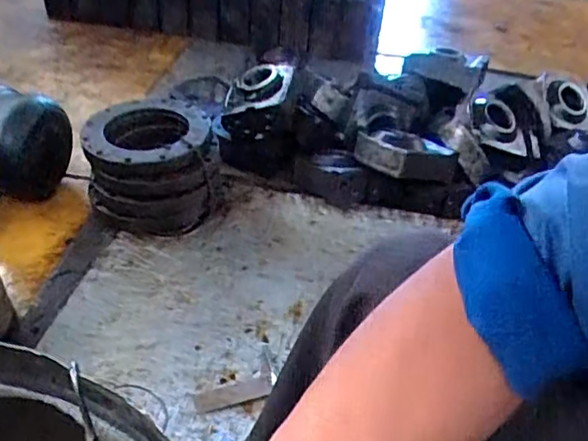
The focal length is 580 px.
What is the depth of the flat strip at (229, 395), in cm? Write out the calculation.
Edge pixels: (194, 404), (274, 380)
Physical size ≈ 13.7 cm
Size in the image = √((274 − 194)² + (404 − 380)²) = 84 px
Depth = focal length × physical size / size in the image = 580 × 13.7 / 84 = 94.6 cm
